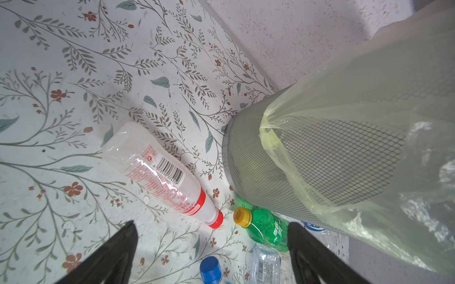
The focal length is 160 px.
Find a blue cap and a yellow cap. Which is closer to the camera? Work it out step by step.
Blue cap: pixel (209, 267), depth ≈ 23.0 cm
Yellow cap: pixel (242, 214), depth ≈ 28.0 cm
Depths: 23.0 < 28.0
Closer: blue cap
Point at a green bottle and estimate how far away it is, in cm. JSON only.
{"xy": [266, 227], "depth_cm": 29.1}
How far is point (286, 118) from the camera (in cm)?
18.8
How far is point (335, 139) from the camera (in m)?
0.15
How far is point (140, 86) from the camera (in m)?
0.24
